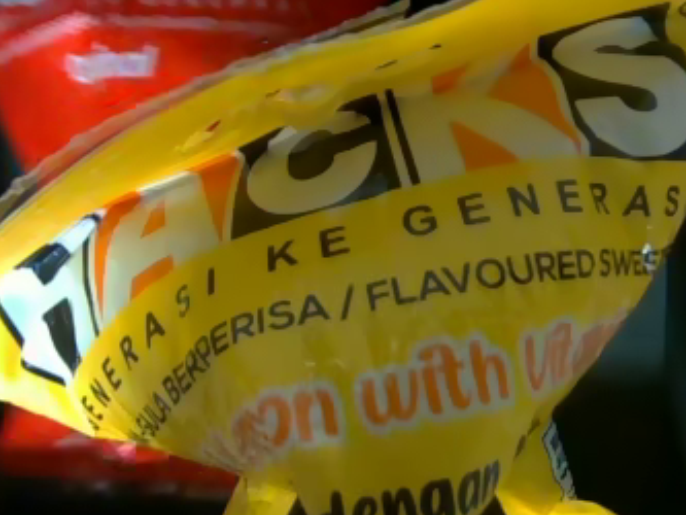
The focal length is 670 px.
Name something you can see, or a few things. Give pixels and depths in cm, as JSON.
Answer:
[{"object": "yellow crinkled foil snack packet", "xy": [400, 299], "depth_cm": 7.8}]

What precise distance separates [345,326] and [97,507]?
0.14m

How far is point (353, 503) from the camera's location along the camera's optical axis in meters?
0.07

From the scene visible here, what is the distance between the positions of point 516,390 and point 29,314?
80 mm

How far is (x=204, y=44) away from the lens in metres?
0.14

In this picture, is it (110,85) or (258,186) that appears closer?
(258,186)

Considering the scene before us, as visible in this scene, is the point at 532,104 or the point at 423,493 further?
the point at 532,104

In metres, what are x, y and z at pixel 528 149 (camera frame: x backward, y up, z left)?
(-0.089, 0.015, -0.025)

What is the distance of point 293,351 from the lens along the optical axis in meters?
0.08

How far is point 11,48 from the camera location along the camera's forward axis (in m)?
0.15

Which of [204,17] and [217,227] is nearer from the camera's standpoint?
[217,227]

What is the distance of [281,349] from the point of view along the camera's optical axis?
0.08m

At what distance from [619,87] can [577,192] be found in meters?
0.02

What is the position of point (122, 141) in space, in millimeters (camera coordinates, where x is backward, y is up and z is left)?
(-102, 18, 33)

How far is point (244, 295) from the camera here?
0.09 metres

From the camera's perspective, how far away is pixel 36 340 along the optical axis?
0.11 meters

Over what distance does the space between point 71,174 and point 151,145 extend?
13 mm

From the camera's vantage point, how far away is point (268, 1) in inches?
5.52
